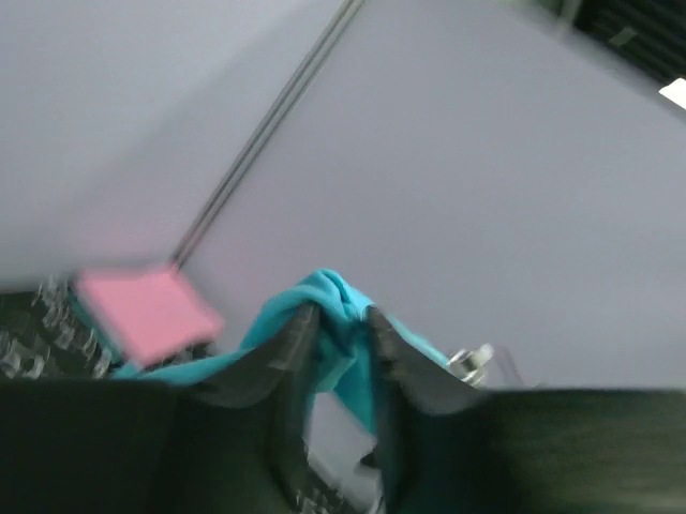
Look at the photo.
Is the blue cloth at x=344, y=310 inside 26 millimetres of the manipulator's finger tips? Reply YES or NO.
YES.
